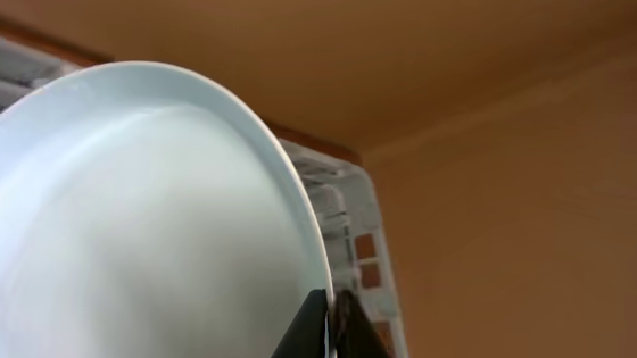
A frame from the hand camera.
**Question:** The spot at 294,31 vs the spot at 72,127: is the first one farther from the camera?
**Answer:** yes

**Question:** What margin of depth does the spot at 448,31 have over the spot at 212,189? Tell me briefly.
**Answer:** Estimated 7.8 inches.

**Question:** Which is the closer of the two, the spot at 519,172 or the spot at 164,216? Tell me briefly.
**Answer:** It looks like the spot at 164,216 is nearer.

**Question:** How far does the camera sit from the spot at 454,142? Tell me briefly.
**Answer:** Maybe 20.3 inches.

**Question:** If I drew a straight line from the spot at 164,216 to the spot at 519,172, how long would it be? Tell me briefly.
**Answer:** ~17.6 inches

